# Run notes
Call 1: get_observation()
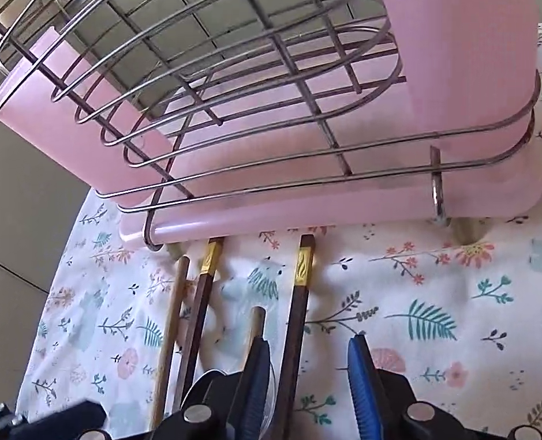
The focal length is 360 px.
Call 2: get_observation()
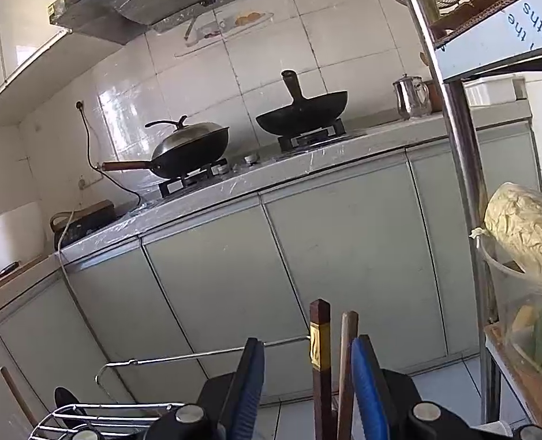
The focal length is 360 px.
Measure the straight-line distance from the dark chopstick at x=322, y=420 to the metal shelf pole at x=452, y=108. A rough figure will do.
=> approximately 0.39 m
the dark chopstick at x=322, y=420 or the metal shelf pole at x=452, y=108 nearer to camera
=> the dark chopstick
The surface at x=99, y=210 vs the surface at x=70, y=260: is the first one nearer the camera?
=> no
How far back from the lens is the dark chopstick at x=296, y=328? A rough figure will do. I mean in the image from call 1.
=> approximately 0.16 m
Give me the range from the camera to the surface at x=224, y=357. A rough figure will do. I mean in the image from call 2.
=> approximately 1.08 m
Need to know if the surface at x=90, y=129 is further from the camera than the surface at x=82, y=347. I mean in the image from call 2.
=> yes
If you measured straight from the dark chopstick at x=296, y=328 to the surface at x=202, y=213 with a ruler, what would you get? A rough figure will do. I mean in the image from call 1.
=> approximately 0.08 m
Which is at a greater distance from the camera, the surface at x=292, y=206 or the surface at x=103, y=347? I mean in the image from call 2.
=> the surface at x=103, y=347
